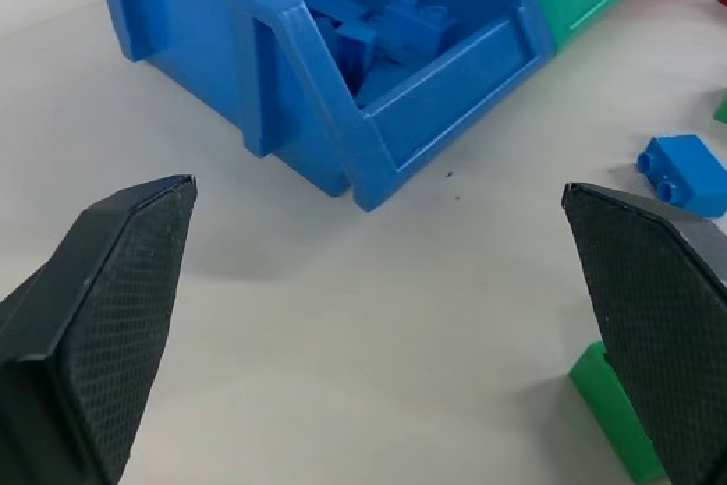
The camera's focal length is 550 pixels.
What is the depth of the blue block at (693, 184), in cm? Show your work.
Actual size ~ 3.8 cm
Edge pixels: (654, 138), (719, 216)
Size in the image = sqrt((719 - 654)**2 + (216 - 138)**2) = 102 px
Depth = focal length * actual size / size in the image = 550 * 3.8 / 102 = 20.5 cm
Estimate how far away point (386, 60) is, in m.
0.257
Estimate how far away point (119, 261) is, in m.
0.069
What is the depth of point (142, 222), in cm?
7.7
